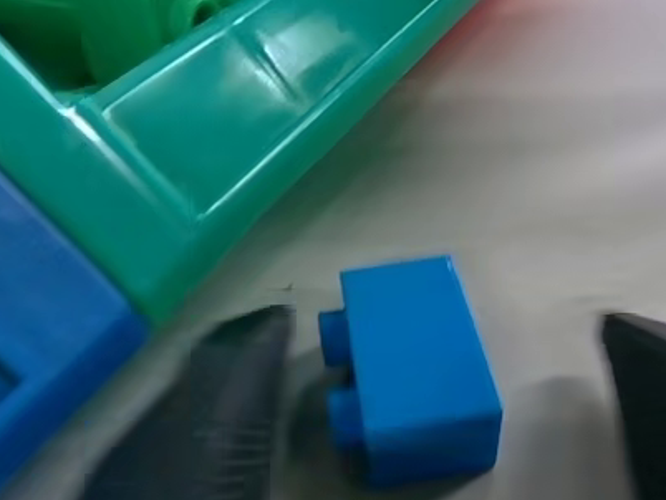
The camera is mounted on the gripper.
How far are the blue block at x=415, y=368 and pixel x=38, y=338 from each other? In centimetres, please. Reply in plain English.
The blue block at x=415, y=368 and pixel x=38, y=338 sit about 4.7 centimetres from each other.
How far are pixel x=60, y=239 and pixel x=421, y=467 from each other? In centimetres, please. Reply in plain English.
Pixel x=60, y=239 and pixel x=421, y=467 sit about 5.6 centimetres from each other.
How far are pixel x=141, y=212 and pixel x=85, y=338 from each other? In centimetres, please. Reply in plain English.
Pixel x=141, y=212 and pixel x=85, y=338 sit about 1.7 centimetres from each other.
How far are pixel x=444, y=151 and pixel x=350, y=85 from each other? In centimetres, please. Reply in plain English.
Pixel x=444, y=151 and pixel x=350, y=85 sit about 4.8 centimetres from each other.
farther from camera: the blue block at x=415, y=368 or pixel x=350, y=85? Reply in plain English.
Comparing how far the blue block at x=415, y=368 and pixel x=350, y=85 are from the camera, the farther is pixel x=350, y=85.
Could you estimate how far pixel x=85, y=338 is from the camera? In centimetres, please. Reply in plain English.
The camera is separated from pixel x=85, y=338 by 7.6 centimetres.
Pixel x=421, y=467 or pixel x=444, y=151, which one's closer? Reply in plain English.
In this photo, of pixel x=444, y=151 and pixel x=421, y=467, the one closer to the camera is pixel x=421, y=467.
